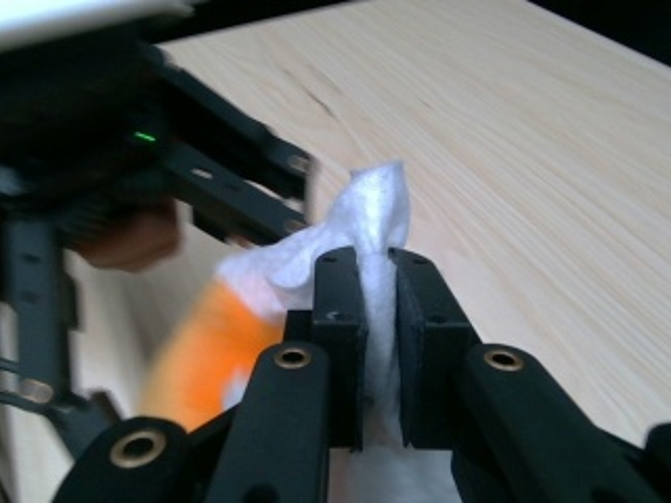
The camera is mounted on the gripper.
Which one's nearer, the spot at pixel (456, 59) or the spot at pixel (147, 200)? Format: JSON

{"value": "spot at pixel (147, 200)"}

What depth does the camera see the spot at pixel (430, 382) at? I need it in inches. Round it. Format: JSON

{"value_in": 3}

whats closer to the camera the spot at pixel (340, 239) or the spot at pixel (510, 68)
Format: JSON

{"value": "spot at pixel (340, 239)"}

